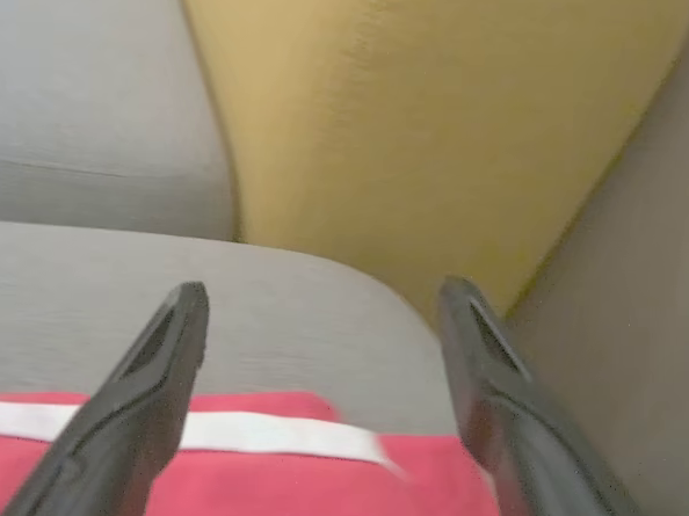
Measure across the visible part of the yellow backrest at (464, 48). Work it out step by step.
True size ≈ 46.7 cm
Edges: (201, 48), (676, 48)
Apparent size = 676 − 201 = 475 px
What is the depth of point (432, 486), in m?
0.243
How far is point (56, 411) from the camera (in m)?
0.218
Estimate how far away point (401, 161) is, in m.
0.460
